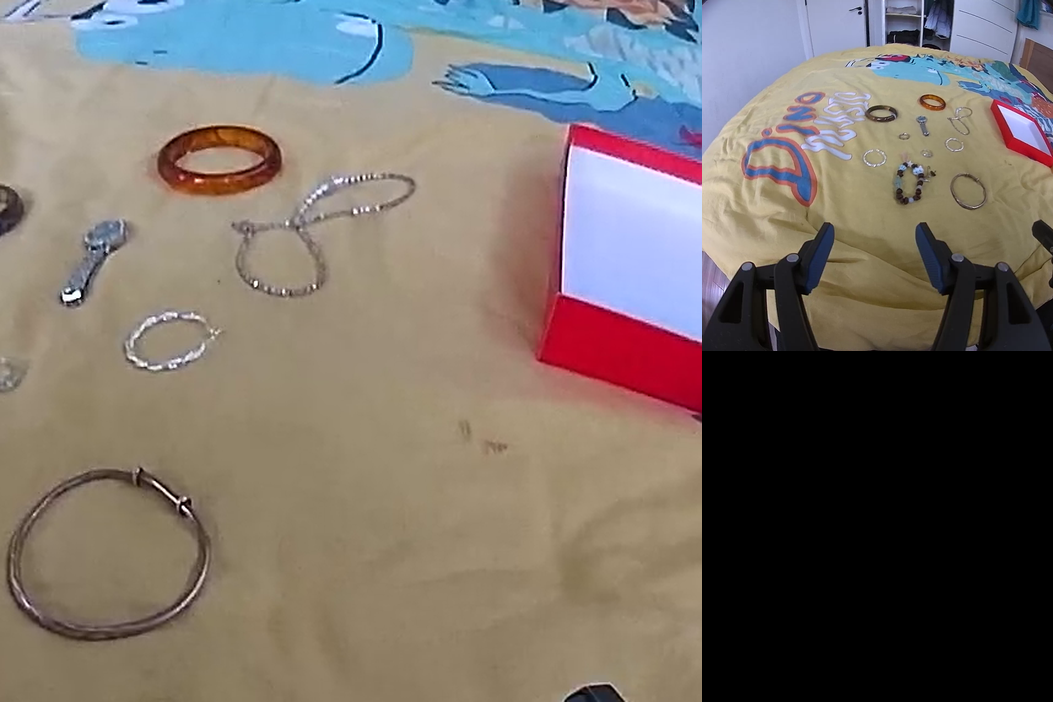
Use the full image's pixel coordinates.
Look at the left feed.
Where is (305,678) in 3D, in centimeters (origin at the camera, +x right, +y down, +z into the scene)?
(-1.2, 9.7, 21.2)

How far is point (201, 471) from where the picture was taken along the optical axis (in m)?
0.272

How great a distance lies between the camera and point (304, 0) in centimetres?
78.6

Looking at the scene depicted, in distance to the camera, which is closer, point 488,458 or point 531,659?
point 531,659

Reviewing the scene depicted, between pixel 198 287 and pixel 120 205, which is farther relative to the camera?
pixel 120 205

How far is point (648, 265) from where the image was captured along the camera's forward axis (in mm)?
418

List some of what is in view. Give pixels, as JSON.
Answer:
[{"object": "thin bangle", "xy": [110, 572]}]

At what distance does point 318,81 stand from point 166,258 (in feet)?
0.882

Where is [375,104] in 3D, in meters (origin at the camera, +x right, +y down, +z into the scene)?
(0.023, -0.186, 0.551)

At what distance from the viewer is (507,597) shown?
0.789ft

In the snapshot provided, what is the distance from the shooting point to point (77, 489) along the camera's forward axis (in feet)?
0.845

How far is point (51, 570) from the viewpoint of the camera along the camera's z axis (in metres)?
0.230

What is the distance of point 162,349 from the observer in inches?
12.74

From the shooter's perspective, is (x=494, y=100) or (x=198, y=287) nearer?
(x=198, y=287)

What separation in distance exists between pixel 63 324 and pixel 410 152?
0.853 feet

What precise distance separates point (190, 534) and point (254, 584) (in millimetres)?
30

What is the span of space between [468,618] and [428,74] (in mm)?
499

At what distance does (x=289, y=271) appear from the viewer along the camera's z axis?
1.242 feet
